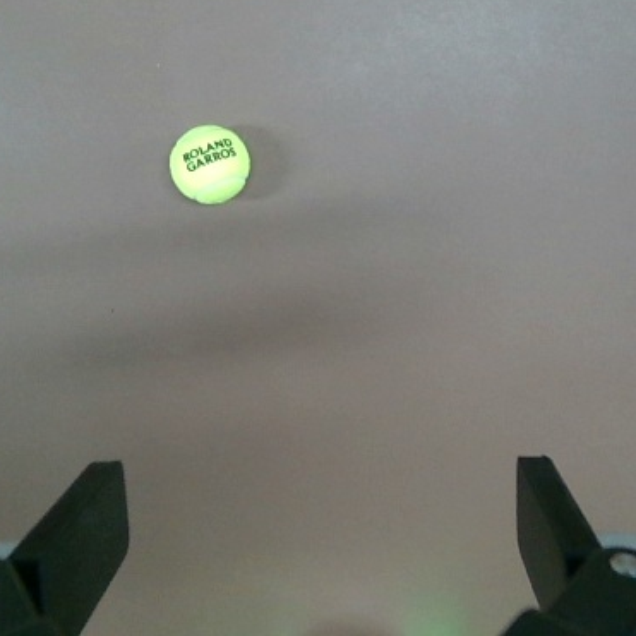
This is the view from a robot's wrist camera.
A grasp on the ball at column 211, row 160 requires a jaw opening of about 0.07 metres.
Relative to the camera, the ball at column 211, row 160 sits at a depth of 0.55 metres.
